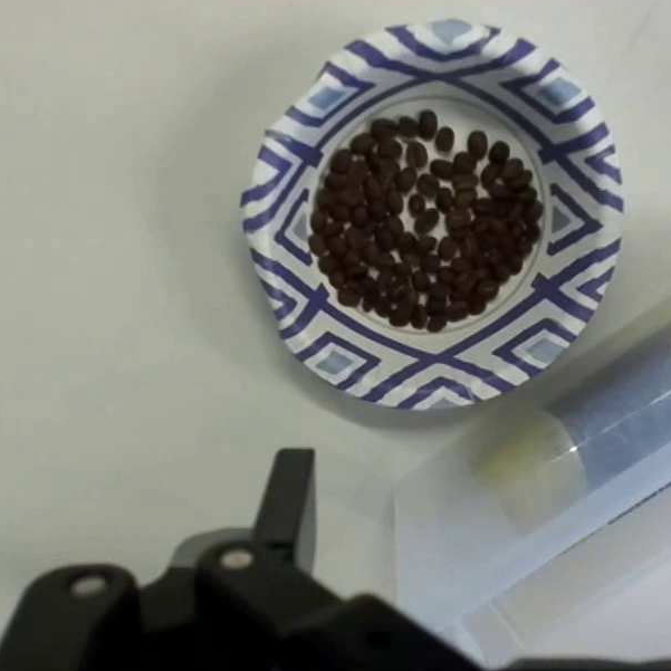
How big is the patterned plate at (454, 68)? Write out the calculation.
Real size ≈ 14.6 cm
Edges: (307, 364), (565, 70)
Size in pixels = √((565 − 307)² + (364 − 70)²) = 391 px
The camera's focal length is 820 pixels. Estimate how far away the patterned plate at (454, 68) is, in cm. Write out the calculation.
Distance = focal length × real size / size in pixels = 820 × 14.6 / 391 = 30.6 cm
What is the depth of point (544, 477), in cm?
31.4
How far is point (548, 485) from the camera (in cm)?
30.9
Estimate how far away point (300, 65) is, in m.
0.32
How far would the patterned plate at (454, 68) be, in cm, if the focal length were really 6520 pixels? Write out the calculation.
Distance = focal length × real size / size in pixels = 6520 × 14.6 / 391 = 243.5 cm
